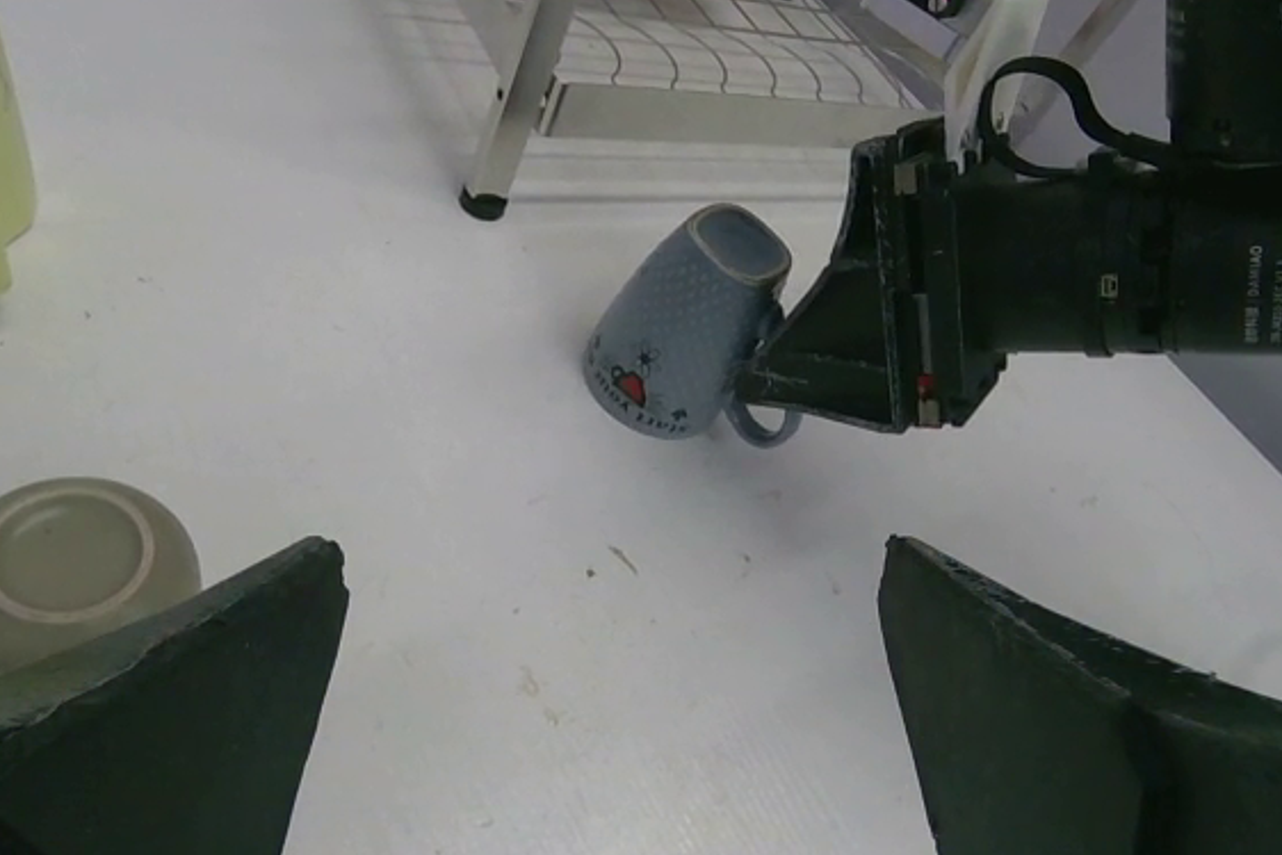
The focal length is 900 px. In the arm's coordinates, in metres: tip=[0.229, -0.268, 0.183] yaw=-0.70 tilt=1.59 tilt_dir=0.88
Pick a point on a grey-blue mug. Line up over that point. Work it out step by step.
Grey-blue mug: pixel (671, 343)
Where the gripper would land: (407, 840)
Gap right in the picture ≈ 0.066 m
Gap up in the picture ≈ 0.186 m
Picture right, in the arm's axes = (cos(yaw), sin(yaw)) = (cos(-0.70), sin(-0.70)) = (0.765, -0.644)
Picture up, in the arm's axes = (-sin(yaw), cos(yaw)) = (0.644, 0.765)
Move = gap right × picture right + gap up × picture up = 0.066 × (0.765, -0.644) + 0.186 × (0.644, 0.765) = (0.170, 0.100) m
Target = tip + move = (0.229, -0.268) + (0.170, 0.100) = (0.399, -0.168) m
Length of the move = √(0.170² + 0.100²) = 0.197 m
Lined up already (within 0.02 m)? 0.197 ≥ 0.02, so no
